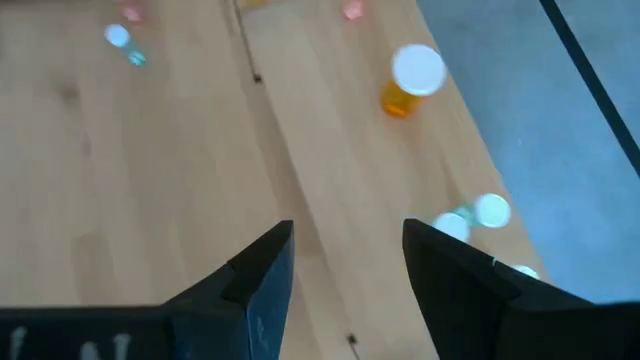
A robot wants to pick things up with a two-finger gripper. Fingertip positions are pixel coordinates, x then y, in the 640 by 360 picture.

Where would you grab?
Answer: [[114, 56], [140, 37]]

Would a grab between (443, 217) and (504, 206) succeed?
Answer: No

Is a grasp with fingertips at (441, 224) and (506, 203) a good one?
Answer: No

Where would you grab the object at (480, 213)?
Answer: [[467, 187], [482, 239]]

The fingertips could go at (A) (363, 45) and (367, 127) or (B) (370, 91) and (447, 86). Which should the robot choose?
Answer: B

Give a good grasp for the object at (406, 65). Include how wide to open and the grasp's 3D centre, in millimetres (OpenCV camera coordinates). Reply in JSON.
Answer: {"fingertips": [[377, 69], [440, 102]], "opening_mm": 67, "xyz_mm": [86, -87, 302]}

